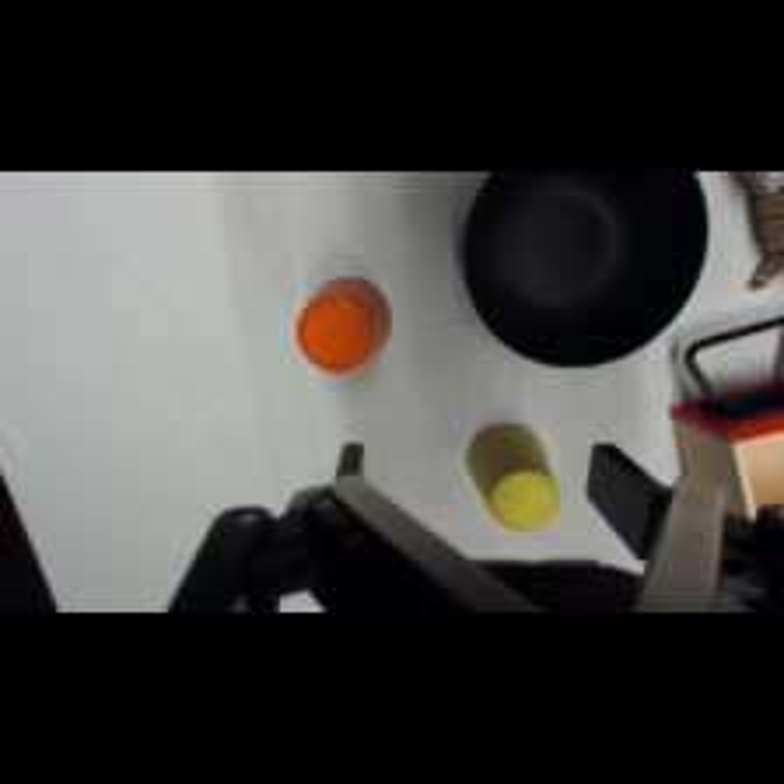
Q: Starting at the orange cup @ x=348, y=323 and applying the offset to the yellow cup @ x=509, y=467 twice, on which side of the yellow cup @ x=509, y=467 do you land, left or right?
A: Right.
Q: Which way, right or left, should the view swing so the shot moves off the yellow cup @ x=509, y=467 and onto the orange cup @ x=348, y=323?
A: Left.
